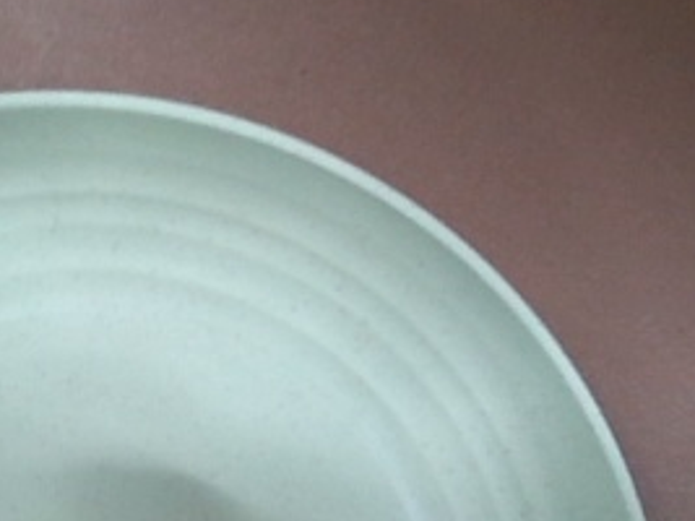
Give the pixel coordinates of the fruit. This photo doesn't show any fruit.
What's the camera's distance to the spot at x=456, y=29 in centimetres? Maybe 21.2 centimeters.
